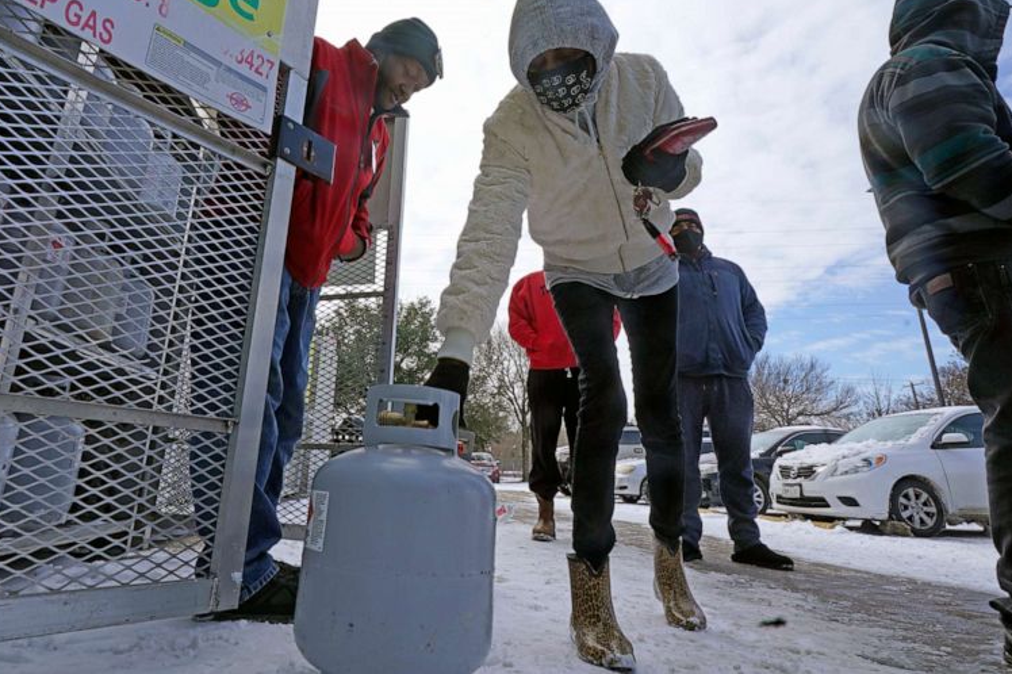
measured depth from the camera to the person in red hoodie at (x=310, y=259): 1.87 metres
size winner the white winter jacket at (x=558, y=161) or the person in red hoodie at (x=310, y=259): The person in red hoodie
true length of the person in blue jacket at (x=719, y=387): 1.67 metres
